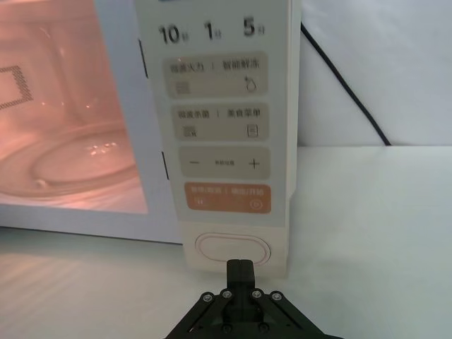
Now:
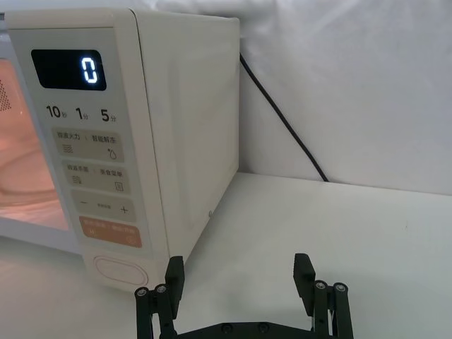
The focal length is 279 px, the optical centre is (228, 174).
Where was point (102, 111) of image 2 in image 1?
[246, 21]
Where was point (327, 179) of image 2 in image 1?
[389, 143]
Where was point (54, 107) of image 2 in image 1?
[172, 29]
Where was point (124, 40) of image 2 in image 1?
out of view
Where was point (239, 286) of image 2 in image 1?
[356, 256]
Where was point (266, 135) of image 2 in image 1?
[321, 101]
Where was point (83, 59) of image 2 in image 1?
out of view
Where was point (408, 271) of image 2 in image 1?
out of view
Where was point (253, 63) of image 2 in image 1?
[307, 19]
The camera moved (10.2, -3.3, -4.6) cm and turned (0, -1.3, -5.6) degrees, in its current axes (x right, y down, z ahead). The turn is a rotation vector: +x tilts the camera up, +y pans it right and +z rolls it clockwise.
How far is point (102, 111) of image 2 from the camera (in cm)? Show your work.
Same point in image 1: (246, 21)
Lens distortion: small
Corrected for the turn = (246, 21) rotated by (0, 1.3, 5.6) degrees = (267, 23)
Disparity in x = 267 - 102 = 165 px
Pixels from centre = 267 - 228 = 39 px
Depth = (focal length * move right - pixels from centre * move ahead) / disparity = (279 * 10.2 - 39 * (-4.6)) / 165 = (2845.8 - (-179.4)) / 165 = 3025.2 / 165 = 18.3 cm
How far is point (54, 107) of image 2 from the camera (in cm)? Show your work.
Same point in image 1: (172, 29)
Lens distortion: small
Corrected for the turn = (172, 29) rotated by (0, 1.3, 5.6) degrees = (193, 25)
Disparity in x = 193 - 54 = 139 px
Pixels from centre = 193 - 228 = -35 px
Depth = (focal length * move right - pixels from centre * move ahead) / disparity = (279 * 10.2 - (-35) * (-4.6)) / 139 = (2845.8 - 161) / 139 = 2684.8 / 139 = 19.3 cm
